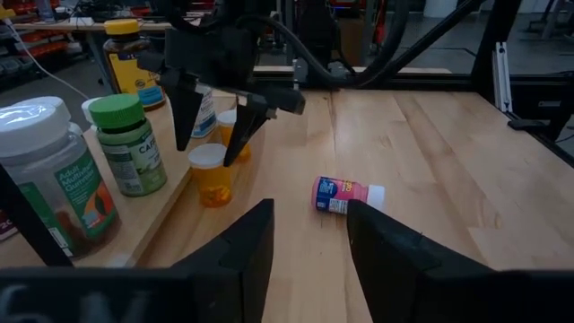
TCP lateral offset to the white-capped amber bottle at pixel (x=213, y=173): 9.5 cm left
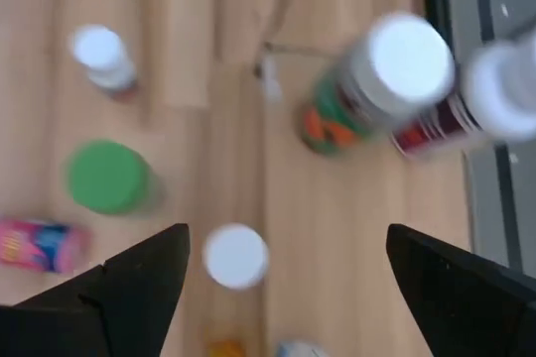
TCP lateral offset to the white cap at pixel (x=235, y=254): 3.0 cm left
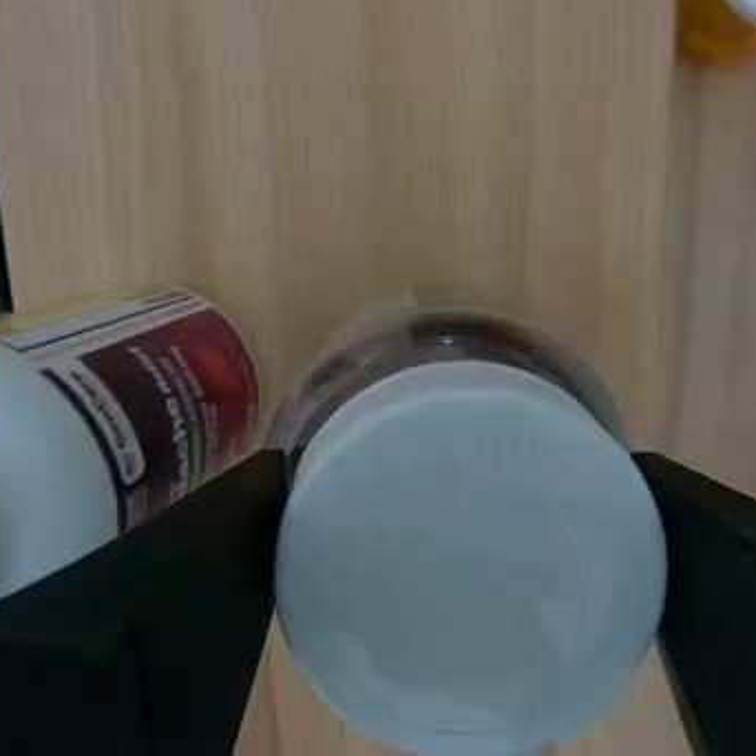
TCP lateral offset to the medicine bottle: 0.3 cm left
